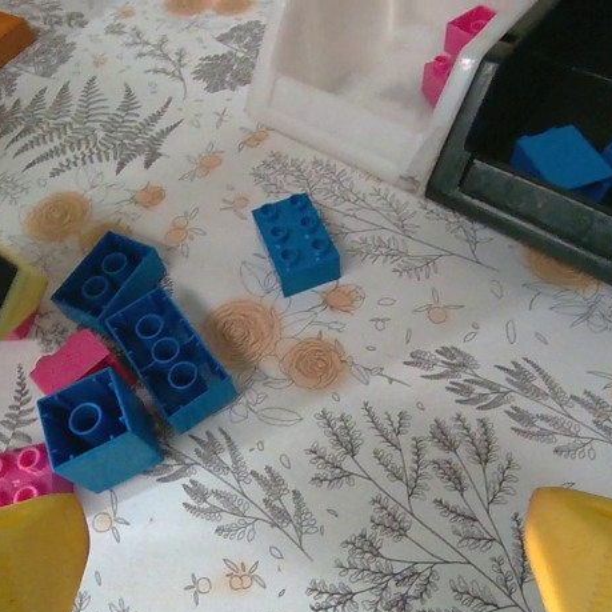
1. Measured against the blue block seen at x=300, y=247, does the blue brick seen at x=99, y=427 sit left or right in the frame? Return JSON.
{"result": "left"}
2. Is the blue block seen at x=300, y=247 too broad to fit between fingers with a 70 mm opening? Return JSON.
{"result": false}
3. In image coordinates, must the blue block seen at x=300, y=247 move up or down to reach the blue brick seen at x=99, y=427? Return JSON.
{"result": "down"}
